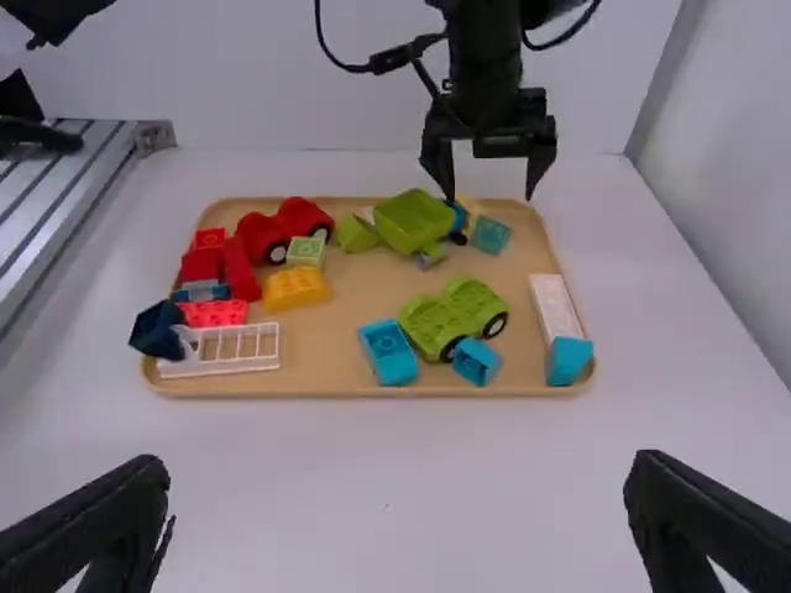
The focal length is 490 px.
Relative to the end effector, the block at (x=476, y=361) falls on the right.
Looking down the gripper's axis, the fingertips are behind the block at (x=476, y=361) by 0.26 m.
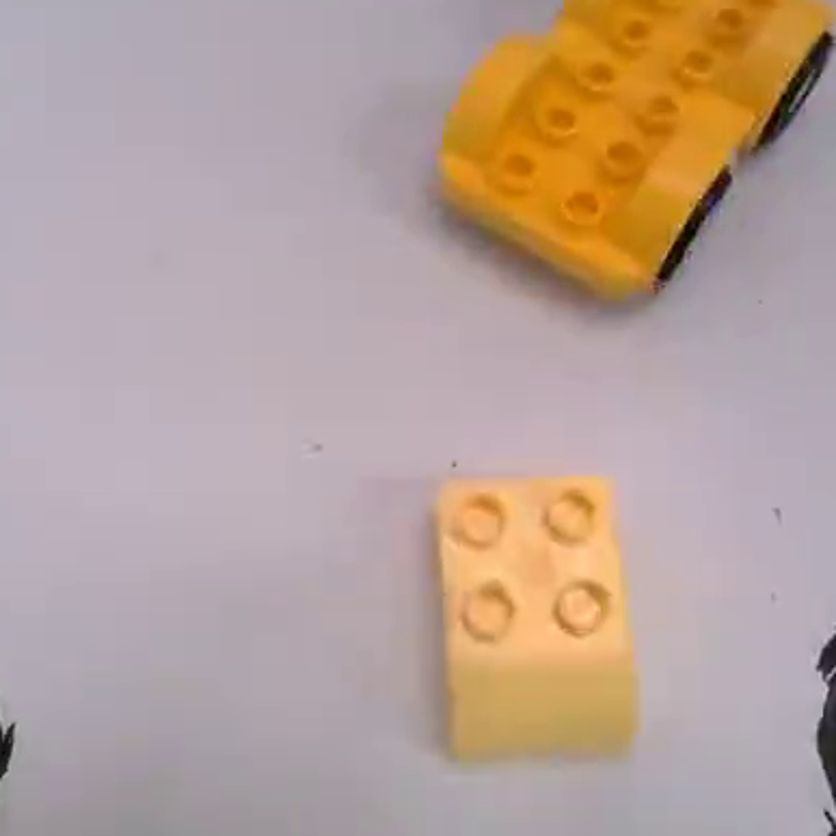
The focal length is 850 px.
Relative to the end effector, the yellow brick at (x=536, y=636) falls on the right.
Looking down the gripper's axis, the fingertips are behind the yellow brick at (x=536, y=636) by 0.04 m.
